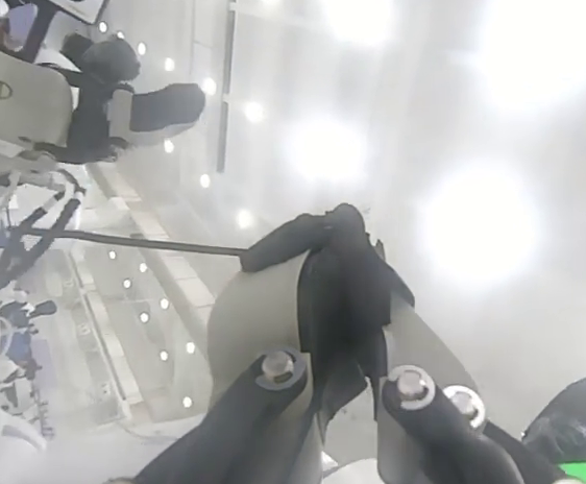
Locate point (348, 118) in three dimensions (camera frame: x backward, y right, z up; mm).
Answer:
(-5652, 737, 1474)

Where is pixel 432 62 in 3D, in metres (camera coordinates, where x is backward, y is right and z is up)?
(-4.850, 1.518, 1.884)

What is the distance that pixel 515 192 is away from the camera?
4.247 m

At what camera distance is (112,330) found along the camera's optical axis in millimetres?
6491

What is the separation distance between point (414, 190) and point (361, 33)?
1929 mm

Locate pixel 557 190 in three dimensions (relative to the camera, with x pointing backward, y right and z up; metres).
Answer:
(-3.948, 2.431, 0.464)

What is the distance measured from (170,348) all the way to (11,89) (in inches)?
259.89

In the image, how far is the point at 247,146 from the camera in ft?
22.415

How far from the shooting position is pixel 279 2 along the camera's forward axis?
620.2 centimetres

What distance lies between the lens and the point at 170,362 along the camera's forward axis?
21.009 ft

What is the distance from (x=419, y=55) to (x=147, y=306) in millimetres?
4786

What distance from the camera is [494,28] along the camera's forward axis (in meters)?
4.325

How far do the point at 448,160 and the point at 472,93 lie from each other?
686mm

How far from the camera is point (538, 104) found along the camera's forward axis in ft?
13.198

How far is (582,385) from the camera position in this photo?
471mm

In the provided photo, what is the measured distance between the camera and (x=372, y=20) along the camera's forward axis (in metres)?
5.335

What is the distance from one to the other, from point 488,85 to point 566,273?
6.467 feet
